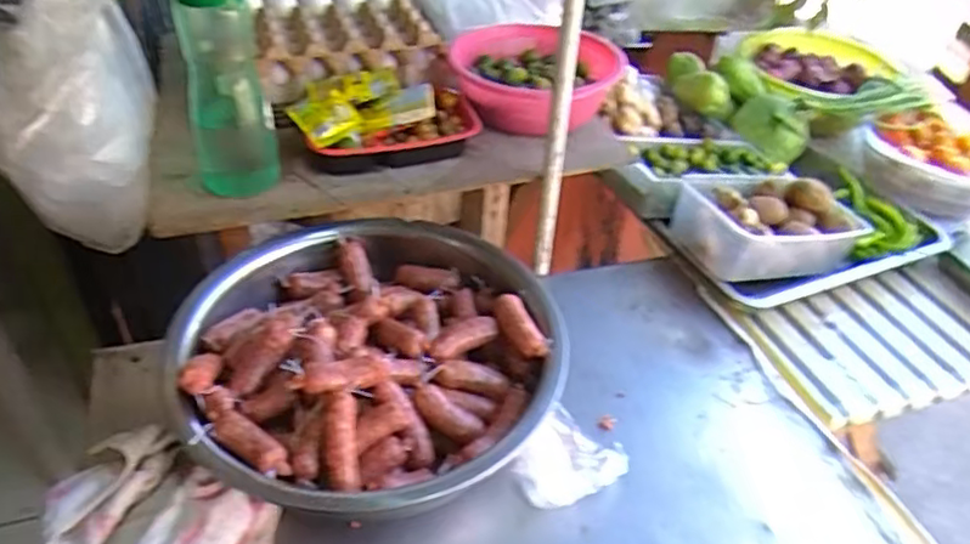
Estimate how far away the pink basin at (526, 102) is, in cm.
104.1
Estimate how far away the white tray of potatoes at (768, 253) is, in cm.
102.0
